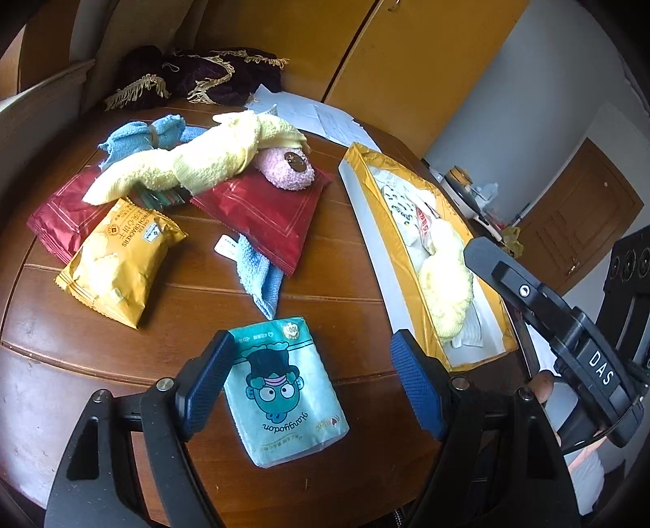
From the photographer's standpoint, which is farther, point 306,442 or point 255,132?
point 255,132

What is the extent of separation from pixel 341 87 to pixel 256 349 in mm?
711

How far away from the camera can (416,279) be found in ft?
0.58

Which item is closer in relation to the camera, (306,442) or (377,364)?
(306,442)

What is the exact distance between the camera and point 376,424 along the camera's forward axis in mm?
142

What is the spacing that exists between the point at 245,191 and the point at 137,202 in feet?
0.27

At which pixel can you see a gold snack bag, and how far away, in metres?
(118, 260), 0.111 metres

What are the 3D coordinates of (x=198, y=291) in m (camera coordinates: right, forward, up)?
(-0.074, 0.151, -0.016)

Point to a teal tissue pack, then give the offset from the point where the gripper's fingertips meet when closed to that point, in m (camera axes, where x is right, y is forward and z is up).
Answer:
(284,385), offset (-0.014, -0.014, -0.026)

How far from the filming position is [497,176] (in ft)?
5.16

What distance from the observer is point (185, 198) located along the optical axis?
181mm

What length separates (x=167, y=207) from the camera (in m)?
0.18

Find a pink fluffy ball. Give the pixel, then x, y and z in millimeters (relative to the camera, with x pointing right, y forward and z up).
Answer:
(290, 170), at (-18, 195, 79)

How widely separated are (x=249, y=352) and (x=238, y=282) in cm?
6.0

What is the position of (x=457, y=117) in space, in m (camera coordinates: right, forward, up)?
(0.930, 1.196, 0.957)

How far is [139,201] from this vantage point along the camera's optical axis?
0.471ft

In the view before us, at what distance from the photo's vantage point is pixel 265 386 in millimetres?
113

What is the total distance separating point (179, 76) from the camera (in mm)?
297

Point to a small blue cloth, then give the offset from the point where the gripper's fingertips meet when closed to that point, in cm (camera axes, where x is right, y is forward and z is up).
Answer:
(260, 271), offset (-3.4, 3.1, 3.1)

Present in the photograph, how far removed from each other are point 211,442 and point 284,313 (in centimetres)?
9.7

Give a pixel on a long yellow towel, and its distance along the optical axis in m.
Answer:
[195, 162], 0.155 m

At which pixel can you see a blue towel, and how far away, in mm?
(142,136), 152 mm

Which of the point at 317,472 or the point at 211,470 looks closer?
the point at 211,470
